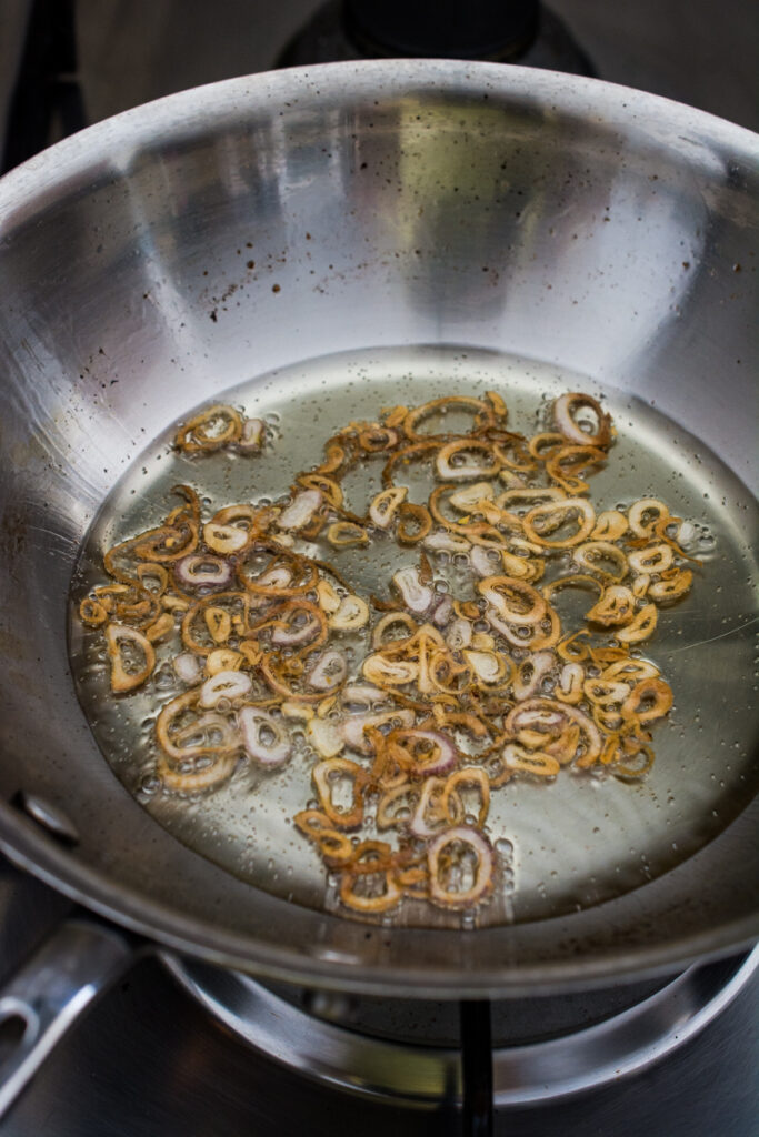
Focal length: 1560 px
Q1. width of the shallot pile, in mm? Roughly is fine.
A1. 160 mm

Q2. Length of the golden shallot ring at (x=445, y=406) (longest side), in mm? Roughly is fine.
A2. 27 mm

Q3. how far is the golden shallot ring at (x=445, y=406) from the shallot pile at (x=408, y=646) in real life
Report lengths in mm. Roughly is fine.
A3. 95 mm

